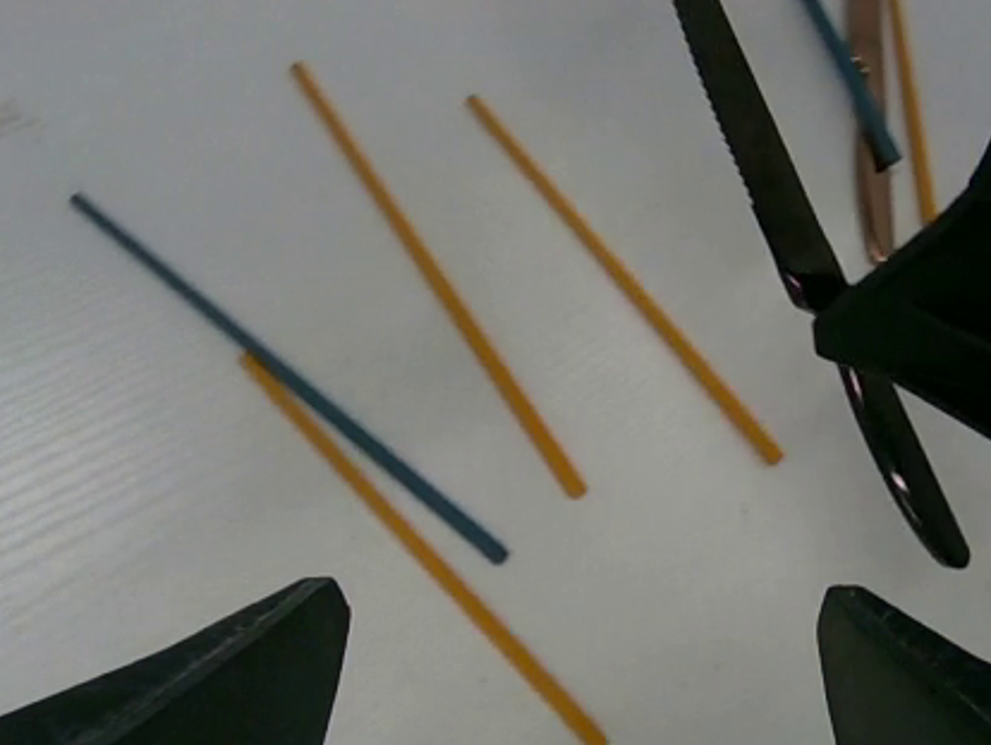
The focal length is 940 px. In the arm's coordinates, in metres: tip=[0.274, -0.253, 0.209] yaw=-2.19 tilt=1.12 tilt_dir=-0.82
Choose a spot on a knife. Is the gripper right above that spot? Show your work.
Knife: at (781, 207)
Going straight down, the gripper lands at: (391, 645)
Offset right in the image ≈ 0.078 m
Offset up in the image ≈ 0.115 m
Image right, in the arm's axes = (cos(yaw), sin(yaw)) = (cos(-2.19), sin(-2.19)) = (-0.580, -0.814)
Image up, in the arm's axes = (-sin(yaw), cos(yaw)) = (0.814, -0.580)
Move = offset right · image right + offset up · image up = 0.078 · (-0.580, -0.814) + 0.115 · (0.814, -0.580) = (0.048, -0.130) m
Goal = tip + move = (0.274, -0.253) + (0.048, -0.130) = (0.322, -0.383) m
Distance to move = √(0.048² + (-0.130)²) = 0.139 m
Lined up (within 0.02 m)? 0.139 ≥ 0.02, so no
